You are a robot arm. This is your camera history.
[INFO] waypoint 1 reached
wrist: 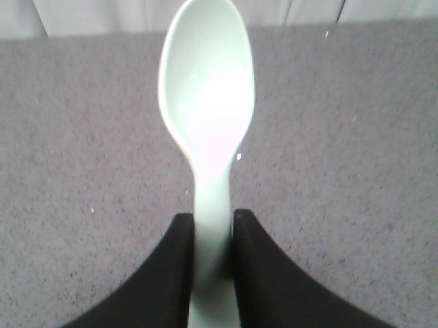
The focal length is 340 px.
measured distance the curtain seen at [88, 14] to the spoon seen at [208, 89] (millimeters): 500
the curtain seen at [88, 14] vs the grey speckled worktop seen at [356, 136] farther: curtain
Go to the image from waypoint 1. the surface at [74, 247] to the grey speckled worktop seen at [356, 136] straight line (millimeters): 376
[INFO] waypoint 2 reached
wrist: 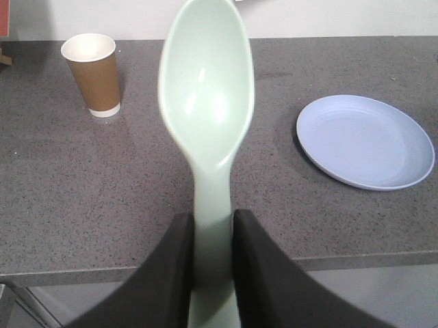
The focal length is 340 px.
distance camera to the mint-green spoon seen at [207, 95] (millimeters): 147
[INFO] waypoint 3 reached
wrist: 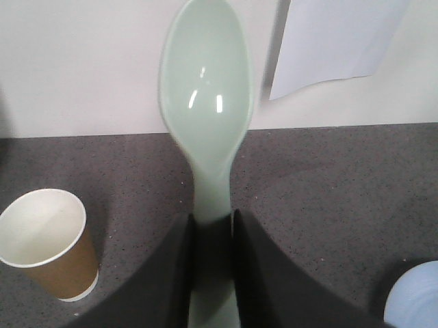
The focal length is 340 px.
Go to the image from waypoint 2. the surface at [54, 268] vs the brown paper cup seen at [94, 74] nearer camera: surface at [54, 268]
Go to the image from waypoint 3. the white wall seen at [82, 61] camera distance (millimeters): 507
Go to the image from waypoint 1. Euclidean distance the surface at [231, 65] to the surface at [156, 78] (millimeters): 372
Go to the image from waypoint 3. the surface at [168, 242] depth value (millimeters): 93
